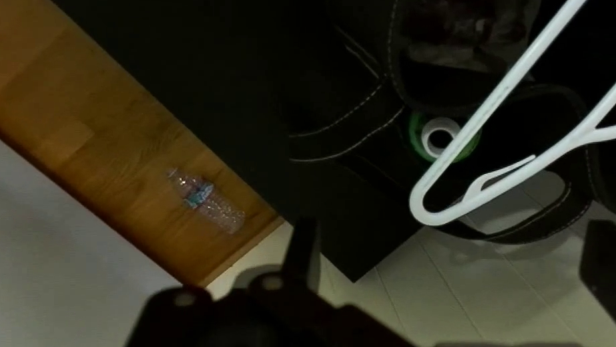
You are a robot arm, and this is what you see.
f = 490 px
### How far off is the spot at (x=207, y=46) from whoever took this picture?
23.6 inches.

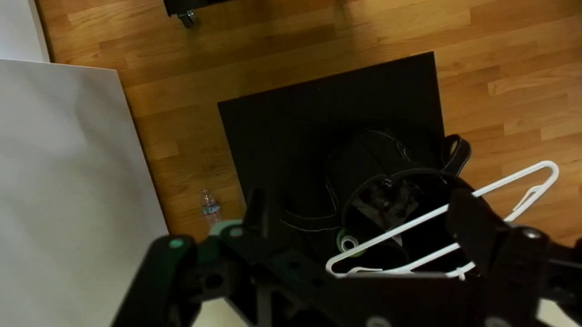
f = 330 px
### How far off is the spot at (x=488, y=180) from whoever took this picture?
54.1 inches.

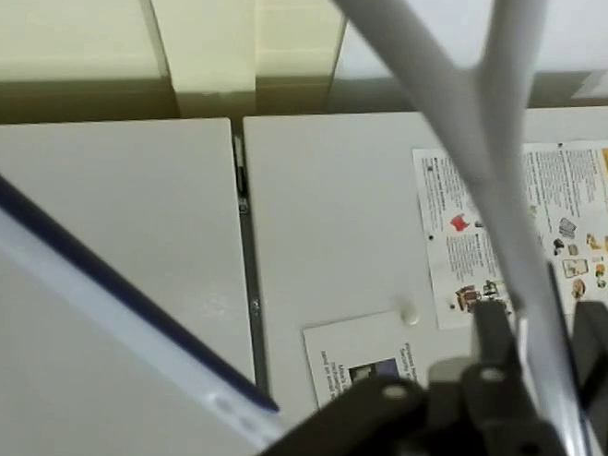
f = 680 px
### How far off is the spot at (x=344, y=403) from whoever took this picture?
4.5 inches.

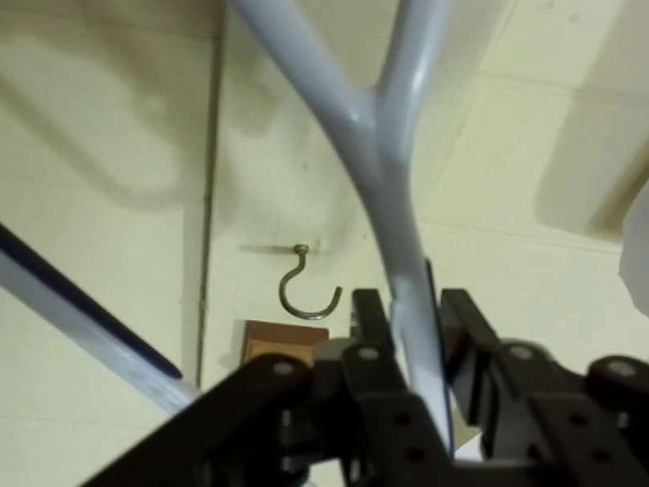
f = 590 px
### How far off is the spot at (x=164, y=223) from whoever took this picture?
11.4 inches.

